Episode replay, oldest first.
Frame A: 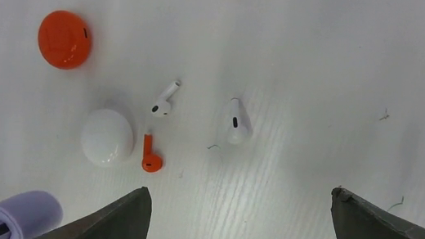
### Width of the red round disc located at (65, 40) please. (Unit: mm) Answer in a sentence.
The real-world width of the red round disc located at (65, 40) is close to 47 millimetres.

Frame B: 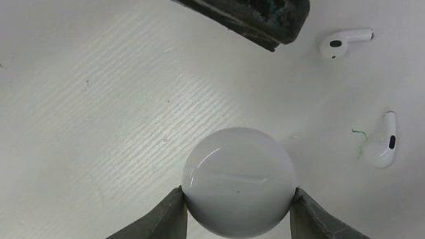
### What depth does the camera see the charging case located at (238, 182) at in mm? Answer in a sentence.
The distance from the camera to the charging case located at (238, 182) is 130 millimetres.

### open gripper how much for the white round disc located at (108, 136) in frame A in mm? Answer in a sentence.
The real width of the white round disc located at (108, 136) in frame A is roughly 45 millimetres.

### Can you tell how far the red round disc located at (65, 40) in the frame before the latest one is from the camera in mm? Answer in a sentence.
The red round disc located at (65, 40) in the frame before the latest one is at a depth of 266 millimetres.

